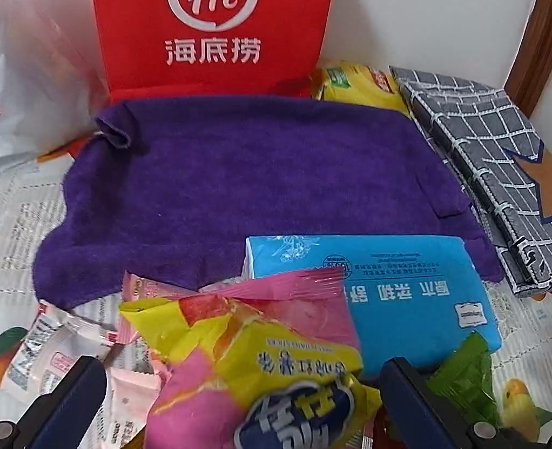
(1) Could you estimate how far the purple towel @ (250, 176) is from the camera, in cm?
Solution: 30.0cm
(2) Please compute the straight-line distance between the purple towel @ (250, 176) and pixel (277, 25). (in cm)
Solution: 15.8cm
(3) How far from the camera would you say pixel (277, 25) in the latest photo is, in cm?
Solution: 28.7cm
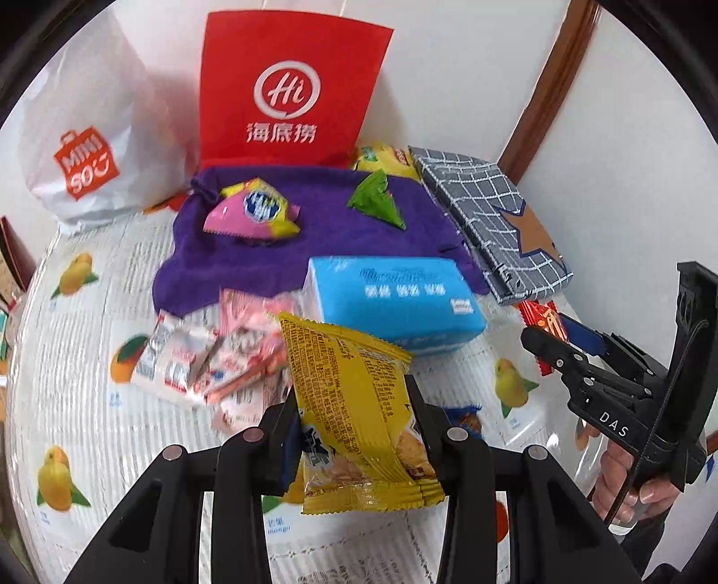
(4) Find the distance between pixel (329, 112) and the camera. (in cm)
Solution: 29.8cm
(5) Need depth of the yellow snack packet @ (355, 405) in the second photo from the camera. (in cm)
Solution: 8.7cm
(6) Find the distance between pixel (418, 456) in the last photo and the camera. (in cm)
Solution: 7.1cm
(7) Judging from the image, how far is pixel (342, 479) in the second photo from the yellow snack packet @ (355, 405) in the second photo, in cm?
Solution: 2.5cm
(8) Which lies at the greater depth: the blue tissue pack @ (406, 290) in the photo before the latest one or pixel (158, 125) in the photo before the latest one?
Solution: pixel (158, 125) in the photo before the latest one
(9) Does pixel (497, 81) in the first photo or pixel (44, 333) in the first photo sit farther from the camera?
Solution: pixel (497, 81) in the first photo
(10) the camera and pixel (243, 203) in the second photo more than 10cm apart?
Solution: yes
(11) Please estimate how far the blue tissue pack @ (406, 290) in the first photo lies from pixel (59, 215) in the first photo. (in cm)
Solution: 27.6cm
